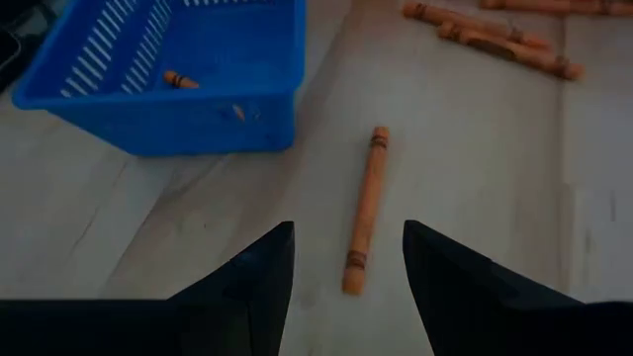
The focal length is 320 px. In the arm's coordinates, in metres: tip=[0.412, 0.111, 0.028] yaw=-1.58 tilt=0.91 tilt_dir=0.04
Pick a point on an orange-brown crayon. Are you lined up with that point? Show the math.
Orange-brown crayon: at (366, 209)
Where the gripper would land if lowered vertically: (349, 259)
Gap right in the picture ≈ 0.009 m
Gap up in the picture ≈ 0.023 m
Picture right, in the arm's axes = (cos(yaw), sin(yaw)) = (cos(-1.58), sin(-1.58)) = (-0.009, -1.000)
Picture up, in the arm's axes = (-sin(yaw), cos(yaw)) = (1.000, -0.009)
Move = gap right × picture right + gap up × picture up = 0.009 × (-0.009, -1.000) + 0.023 × (1.000, -0.009) = (0.023, -0.009) m
Goal = tip + move = (0.412, 0.111) + (0.023, -0.009) = (0.435, 0.102) m
Distance to move = √(0.023² + (-0.009)²) = 0.025 m
Lined up (within 0.02 m)? 0.025 ≥ 0.02, so no
